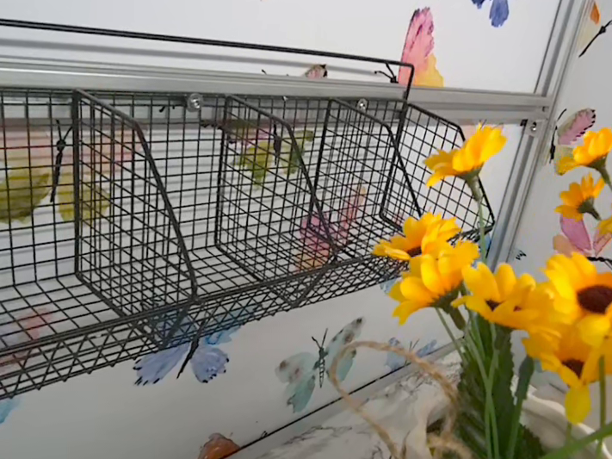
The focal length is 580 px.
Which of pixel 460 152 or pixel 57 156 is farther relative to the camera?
pixel 57 156

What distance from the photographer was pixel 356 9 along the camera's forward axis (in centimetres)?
57.3

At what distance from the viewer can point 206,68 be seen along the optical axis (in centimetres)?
48.9

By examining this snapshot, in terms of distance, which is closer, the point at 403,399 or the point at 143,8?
the point at 143,8

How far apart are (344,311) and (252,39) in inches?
13.96

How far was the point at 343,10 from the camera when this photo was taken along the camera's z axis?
1.848 feet

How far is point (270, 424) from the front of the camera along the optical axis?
28.42 inches

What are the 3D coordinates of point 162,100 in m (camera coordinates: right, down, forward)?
(-0.102, -0.089, 0.459)

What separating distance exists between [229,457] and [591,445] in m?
0.567

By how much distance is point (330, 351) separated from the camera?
755 millimetres

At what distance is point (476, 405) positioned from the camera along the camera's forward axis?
201mm

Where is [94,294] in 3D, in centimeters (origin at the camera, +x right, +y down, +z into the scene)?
(-15.3, 4.7, 47.0)

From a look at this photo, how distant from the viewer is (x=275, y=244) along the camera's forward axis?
591mm

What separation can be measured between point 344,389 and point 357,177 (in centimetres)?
30.8

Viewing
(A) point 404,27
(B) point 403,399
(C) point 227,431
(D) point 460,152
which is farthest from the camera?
(B) point 403,399

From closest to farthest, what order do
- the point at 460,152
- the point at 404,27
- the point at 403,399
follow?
the point at 460,152
the point at 404,27
the point at 403,399

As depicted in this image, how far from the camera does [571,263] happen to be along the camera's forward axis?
6.08 inches

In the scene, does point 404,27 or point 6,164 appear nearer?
point 6,164

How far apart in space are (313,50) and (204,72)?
4.95 inches

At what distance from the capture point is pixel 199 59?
48.2cm

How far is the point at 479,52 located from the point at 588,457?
0.641 metres

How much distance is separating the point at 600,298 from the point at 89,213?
15.66 inches

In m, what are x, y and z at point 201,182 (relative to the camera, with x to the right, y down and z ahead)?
(-0.083, -0.036, 0.519)
